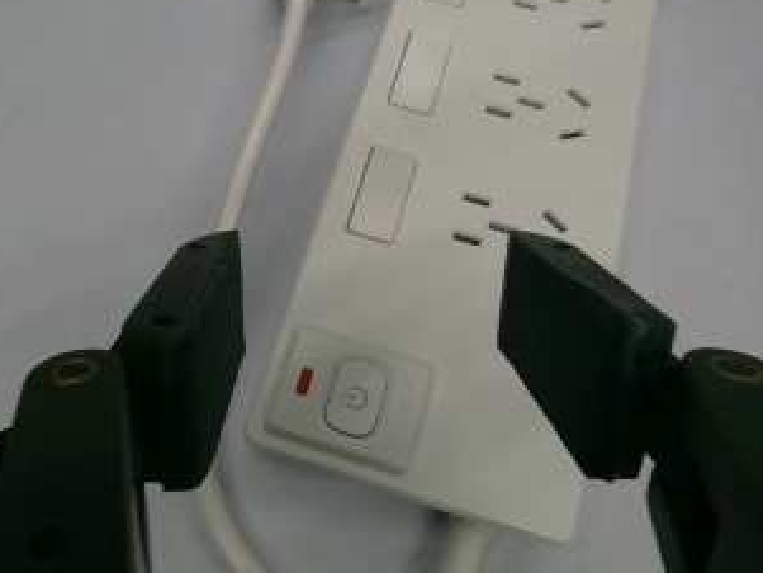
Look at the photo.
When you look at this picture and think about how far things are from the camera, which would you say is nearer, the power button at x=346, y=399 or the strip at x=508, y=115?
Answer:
power button
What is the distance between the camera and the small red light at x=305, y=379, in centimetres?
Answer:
14.0
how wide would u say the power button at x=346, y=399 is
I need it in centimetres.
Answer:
1.3
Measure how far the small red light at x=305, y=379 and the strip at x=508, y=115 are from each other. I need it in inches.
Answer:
4.0
